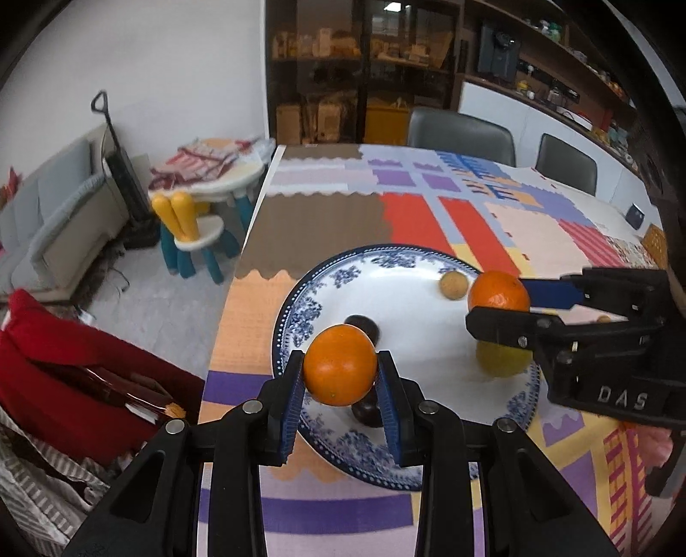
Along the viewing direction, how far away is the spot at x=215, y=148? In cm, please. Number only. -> 111.6
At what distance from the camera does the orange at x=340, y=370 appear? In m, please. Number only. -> 0.094
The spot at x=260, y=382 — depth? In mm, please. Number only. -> 173
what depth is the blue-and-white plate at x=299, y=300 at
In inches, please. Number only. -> 8.3
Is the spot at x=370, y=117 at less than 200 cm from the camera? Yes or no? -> yes
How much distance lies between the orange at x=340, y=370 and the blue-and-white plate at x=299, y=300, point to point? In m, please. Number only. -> 0.122
